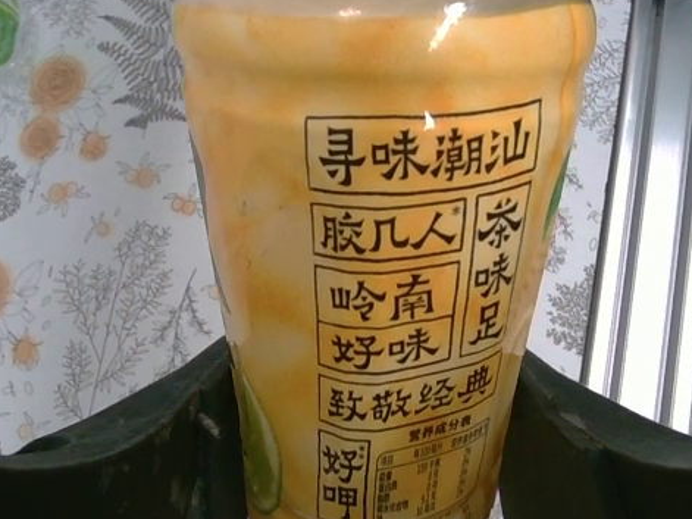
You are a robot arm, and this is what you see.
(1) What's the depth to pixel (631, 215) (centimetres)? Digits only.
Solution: 34.1
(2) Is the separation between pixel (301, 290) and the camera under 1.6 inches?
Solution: no
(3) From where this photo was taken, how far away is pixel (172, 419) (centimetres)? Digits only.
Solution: 8.4
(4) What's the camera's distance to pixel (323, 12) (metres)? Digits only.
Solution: 0.061
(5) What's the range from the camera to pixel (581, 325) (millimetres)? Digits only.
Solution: 332
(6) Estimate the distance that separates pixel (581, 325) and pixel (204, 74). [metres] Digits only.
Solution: 0.310
